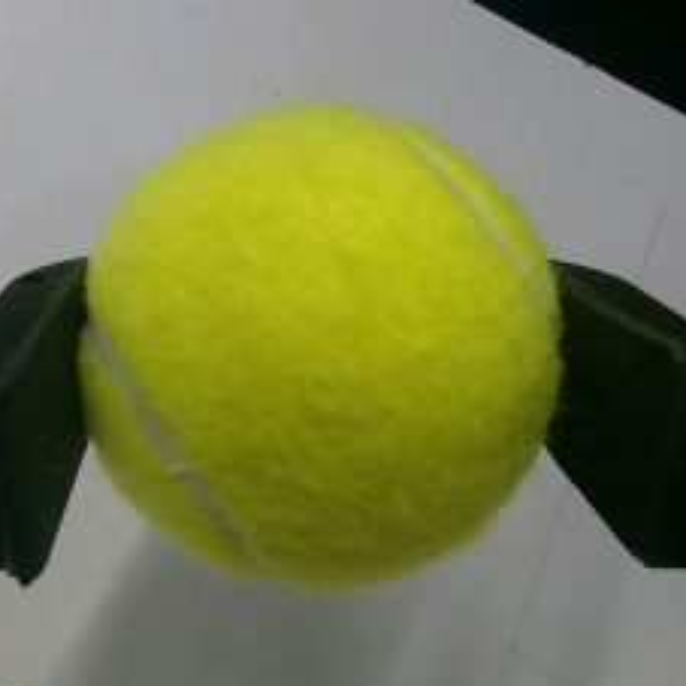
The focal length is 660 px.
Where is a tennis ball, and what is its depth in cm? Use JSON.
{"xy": [318, 349], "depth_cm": 8.2}
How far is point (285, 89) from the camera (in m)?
0.251
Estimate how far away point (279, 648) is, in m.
0.160
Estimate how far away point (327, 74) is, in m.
0.260
